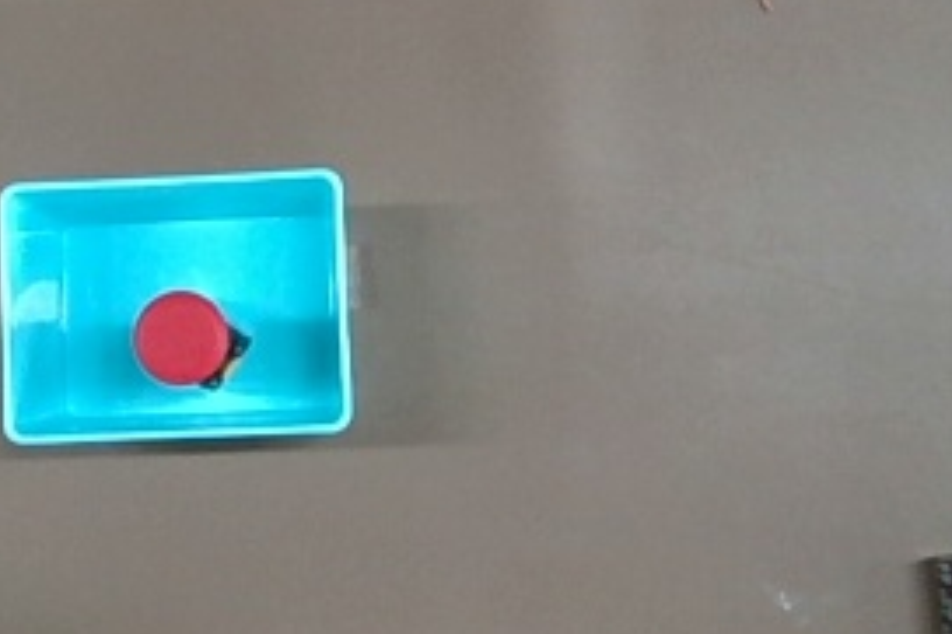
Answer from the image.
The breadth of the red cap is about 4.0 centimeters.
